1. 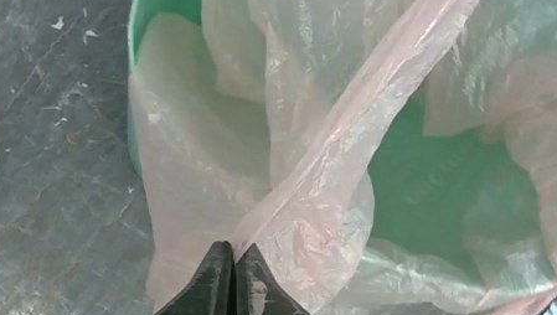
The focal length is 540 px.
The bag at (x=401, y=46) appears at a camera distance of 15.3 cm.
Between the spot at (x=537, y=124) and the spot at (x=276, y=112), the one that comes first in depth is the spot at (x=276, y=112).
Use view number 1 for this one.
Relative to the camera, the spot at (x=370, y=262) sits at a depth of 18.8 cm.
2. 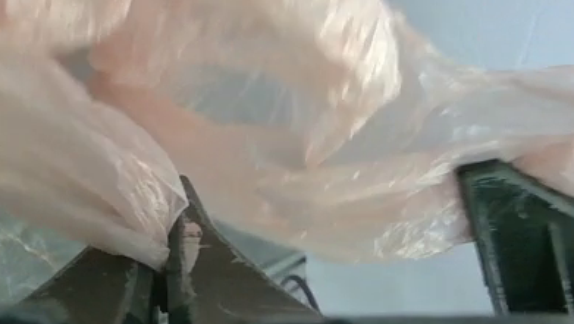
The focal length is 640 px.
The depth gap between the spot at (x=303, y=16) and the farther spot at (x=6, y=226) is 20.9 cm.
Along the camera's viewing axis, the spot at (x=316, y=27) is 14.9 cm out.
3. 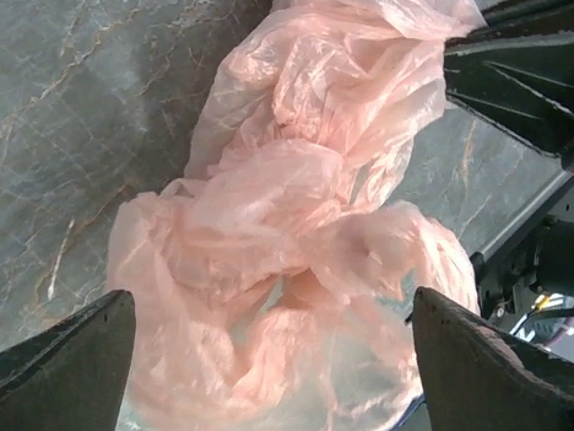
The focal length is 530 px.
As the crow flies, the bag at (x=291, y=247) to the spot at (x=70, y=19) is 12.5 cm.
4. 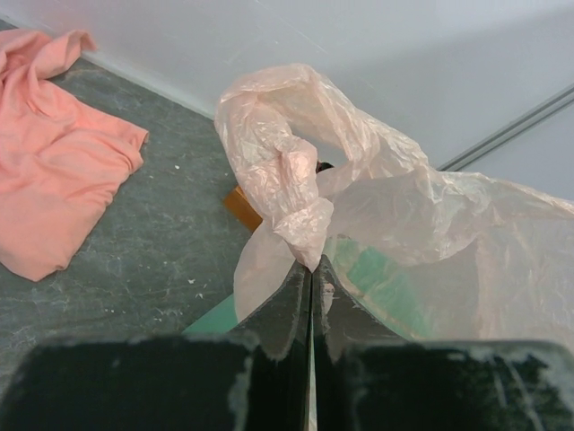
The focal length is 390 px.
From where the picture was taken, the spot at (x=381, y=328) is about 8.0 cm away.
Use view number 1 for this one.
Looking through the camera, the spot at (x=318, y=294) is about 17.3 cm away.
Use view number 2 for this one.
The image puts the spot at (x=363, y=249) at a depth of 22.9 cm.
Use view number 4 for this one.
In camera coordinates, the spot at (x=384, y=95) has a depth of 80.2 cm.
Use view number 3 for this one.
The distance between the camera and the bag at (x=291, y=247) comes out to 16.6 cm.
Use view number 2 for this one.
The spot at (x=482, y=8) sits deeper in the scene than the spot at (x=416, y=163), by 55.3 cm.
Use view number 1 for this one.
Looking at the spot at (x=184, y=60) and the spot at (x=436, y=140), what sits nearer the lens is the spot at (x=184, y=60).
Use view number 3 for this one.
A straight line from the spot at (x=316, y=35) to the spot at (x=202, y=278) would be 9.8 cm long.
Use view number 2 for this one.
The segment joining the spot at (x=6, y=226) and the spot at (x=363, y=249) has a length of 22.8 cm.
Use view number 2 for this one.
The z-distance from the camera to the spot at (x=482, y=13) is 77.2 cm.
